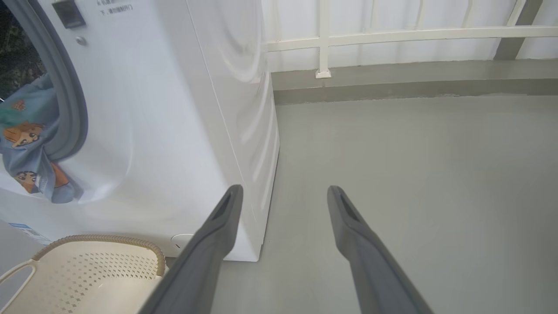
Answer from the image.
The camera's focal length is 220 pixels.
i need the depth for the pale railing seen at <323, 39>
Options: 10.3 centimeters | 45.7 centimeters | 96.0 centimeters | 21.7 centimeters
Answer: 96.0 centimeters
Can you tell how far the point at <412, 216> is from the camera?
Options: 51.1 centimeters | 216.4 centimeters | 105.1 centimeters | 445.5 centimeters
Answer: 51.1 centimeters
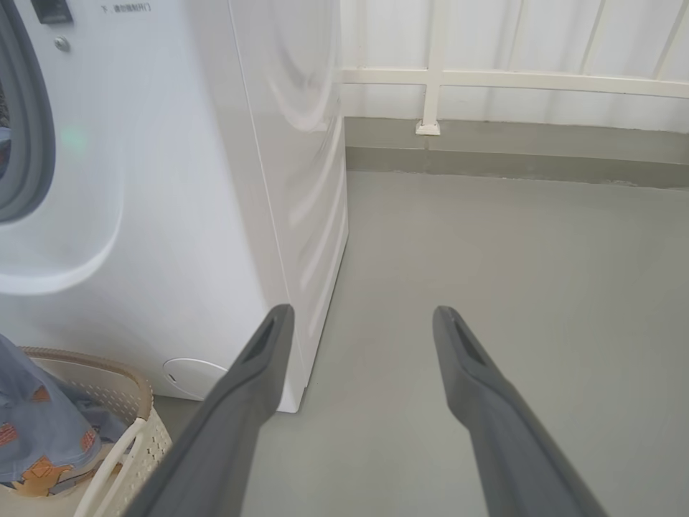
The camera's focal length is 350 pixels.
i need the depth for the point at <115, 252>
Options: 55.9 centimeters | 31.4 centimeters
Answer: 31.4 centimeters
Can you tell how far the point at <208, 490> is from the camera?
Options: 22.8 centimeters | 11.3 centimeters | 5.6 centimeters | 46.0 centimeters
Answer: 5.6 centimeters
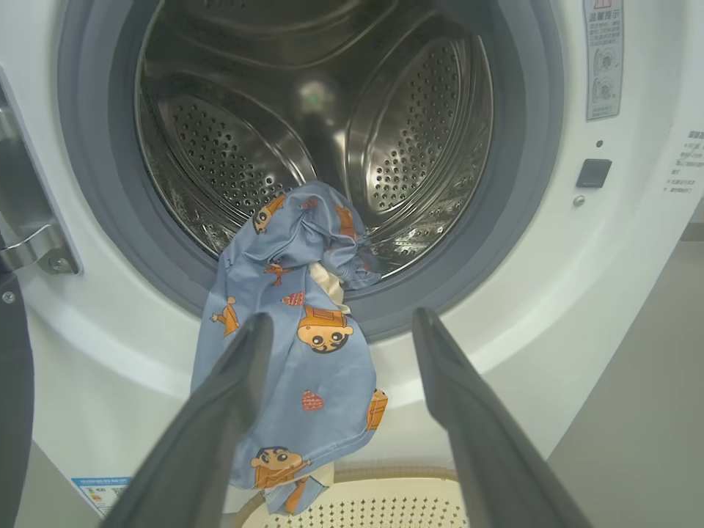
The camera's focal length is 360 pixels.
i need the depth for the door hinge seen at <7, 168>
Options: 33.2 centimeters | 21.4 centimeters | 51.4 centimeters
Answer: 21.4 centimeters
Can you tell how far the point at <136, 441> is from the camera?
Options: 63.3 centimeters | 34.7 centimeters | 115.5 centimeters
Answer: 34.7 centimeters
